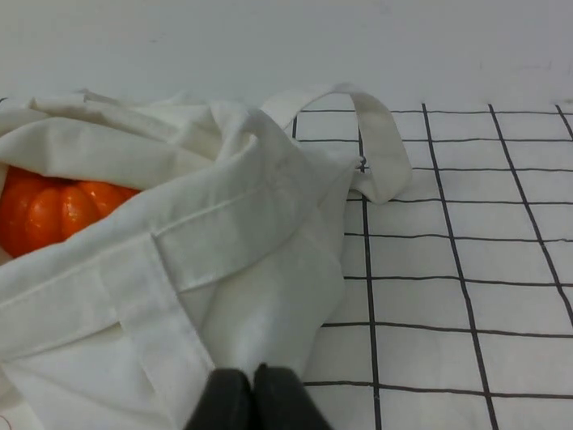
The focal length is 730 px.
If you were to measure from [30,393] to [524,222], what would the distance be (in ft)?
0.97

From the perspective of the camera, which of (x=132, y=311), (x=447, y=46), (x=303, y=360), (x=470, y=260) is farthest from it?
(x=447, y=46)

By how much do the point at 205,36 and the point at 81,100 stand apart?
0.18 meters

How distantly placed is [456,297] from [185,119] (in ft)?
0.57

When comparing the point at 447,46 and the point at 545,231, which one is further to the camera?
the point at 447,46

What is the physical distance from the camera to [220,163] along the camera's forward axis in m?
0.28

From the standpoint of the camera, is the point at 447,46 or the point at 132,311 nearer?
the point at 132,311

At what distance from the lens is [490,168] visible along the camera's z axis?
499mm

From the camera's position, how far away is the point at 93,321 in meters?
0.27

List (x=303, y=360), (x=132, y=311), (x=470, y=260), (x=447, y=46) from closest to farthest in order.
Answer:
(x=132, y=311)
(x=303, y=360)
(x=470, y=260)
(x=447, y=46)

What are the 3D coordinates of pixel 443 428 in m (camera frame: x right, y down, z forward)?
(0.066, 0.091, 0.317)

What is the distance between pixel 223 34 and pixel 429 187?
0.654 ft

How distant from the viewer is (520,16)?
0.53 metres

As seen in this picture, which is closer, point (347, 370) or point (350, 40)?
point (347, 370)

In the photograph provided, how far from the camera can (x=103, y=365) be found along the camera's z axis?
0.911 feet

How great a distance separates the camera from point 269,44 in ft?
1.84

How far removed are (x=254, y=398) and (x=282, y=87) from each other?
49.7 cm

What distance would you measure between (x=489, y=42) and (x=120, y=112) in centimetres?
28.1

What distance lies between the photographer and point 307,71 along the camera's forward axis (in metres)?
0.57

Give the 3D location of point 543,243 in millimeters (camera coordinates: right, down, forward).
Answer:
(144, 16, 428)

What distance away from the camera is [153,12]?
556mm

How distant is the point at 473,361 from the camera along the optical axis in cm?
35.0

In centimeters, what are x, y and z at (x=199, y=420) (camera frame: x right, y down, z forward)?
(-1.1, 2.7, 9.5)
